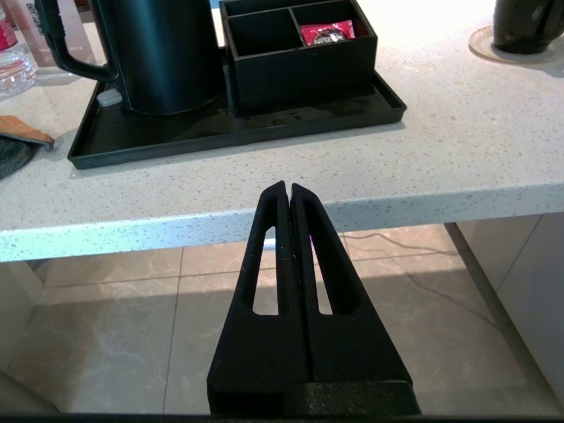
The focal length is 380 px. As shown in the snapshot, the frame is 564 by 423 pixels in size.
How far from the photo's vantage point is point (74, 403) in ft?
3.46

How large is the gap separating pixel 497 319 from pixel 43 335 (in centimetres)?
144.5

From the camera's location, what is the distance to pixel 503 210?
1.179 feet

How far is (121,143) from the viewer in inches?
16.34

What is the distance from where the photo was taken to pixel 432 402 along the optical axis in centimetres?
103.8

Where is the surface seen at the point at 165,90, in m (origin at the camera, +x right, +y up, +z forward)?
(-0.134, 0.140, 0.431)

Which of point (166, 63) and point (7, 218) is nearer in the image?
point (7, 218)

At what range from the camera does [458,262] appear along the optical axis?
1323 millimetres

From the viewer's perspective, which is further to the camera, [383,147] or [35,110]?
[35,110]

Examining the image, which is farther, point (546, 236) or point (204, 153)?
point (546, 236)

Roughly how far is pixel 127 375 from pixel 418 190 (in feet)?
3.58

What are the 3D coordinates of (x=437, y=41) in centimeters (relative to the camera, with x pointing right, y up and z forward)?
(22.7, 24.9, 57.1)

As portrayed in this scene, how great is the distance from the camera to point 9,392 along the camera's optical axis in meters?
0.85

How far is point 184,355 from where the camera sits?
3.774 feet

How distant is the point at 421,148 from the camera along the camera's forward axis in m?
0.39

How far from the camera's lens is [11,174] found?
0.39m

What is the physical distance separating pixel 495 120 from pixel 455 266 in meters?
1.00

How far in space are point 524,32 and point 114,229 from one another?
0.54m

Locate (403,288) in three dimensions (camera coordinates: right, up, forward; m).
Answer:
(0.394, -0.252, 1.268)

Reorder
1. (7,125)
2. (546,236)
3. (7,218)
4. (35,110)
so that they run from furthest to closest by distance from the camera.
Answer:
(546,236) > (35,110) > (7,125) > (7,218)

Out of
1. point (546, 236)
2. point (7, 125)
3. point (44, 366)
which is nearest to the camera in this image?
point (7, 125)

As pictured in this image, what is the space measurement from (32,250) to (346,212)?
11.54 inches

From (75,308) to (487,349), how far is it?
132.2cm
